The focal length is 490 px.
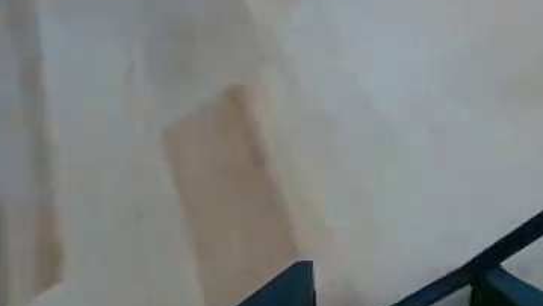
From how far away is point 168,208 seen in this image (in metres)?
0.157

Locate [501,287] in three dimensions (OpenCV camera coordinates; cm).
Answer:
(4.2, 2.4, 8.2)

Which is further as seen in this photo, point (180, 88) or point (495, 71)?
point (180, 88)

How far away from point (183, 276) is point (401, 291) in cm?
6.4

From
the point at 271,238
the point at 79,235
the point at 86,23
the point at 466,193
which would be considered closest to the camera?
the point at 466,193

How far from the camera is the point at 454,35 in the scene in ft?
0.450

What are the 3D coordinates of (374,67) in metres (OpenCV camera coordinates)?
(0.031, -0.025, 0.145)

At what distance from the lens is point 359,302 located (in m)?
0.114

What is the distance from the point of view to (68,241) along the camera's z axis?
0.170 meters

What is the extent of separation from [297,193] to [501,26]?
7.3 centimetres

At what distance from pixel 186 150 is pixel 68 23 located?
0.343 ft

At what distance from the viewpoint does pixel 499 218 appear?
0.107m

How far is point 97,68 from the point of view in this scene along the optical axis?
0.207m

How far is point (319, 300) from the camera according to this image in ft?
0.392

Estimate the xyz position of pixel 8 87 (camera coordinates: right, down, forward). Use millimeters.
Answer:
(-110, -27, 231)

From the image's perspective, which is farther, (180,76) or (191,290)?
(180,76)

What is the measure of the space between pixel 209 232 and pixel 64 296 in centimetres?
5.3

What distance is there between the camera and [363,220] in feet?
0.406

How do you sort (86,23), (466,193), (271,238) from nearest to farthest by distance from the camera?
(466,193) → (271,238) → (86,23)

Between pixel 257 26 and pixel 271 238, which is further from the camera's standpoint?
pixel 257 26

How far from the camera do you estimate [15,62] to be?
0.238 metres

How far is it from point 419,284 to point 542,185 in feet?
0.121
